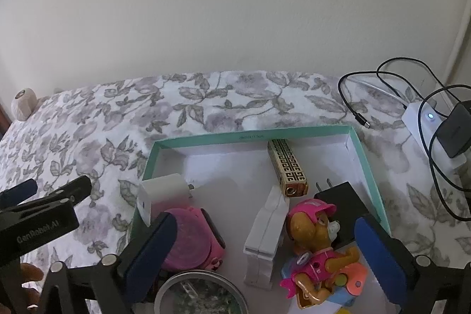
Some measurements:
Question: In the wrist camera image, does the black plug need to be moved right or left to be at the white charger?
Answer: left

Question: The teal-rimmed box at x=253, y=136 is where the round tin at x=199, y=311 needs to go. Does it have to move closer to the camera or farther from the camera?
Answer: farther

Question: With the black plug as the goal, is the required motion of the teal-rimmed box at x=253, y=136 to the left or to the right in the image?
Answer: right

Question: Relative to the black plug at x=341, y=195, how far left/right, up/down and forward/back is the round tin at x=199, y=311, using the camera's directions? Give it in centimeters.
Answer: left: 11.5 centimeters, down: 7.5 centimeters, back: 6.5 centimeters

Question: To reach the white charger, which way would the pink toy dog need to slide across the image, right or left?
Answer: left

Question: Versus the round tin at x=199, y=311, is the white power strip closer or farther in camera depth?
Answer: farther

